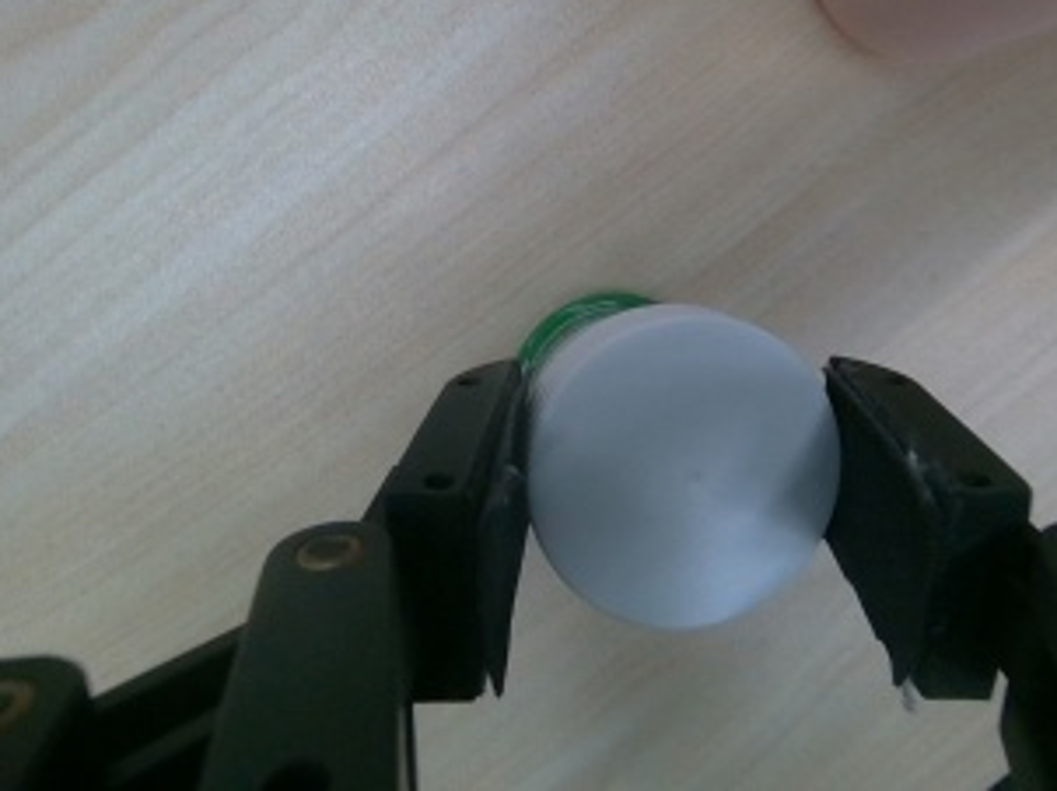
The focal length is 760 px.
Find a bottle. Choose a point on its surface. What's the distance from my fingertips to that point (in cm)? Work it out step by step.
Where the fingertips would meet: pixel (667, 421), depth ≈ 11.4 cm
Bottle: pixel (677, 463), depth ≈ 9.2 cm
Ahead = object depth - fingertip depth = 9.2 - 11.4 = -2.2 cm
Right of the fingertips ≈ -0.1 cm
Down from the fingertips ≈ 0.4 cm
Distance = √(ahead² + right² + down²) = √((-2.2)² + (-0.1)² + 0.4²) = 2.2 cm
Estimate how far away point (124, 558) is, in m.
0.138
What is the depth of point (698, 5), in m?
0.138
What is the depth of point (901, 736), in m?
0.180
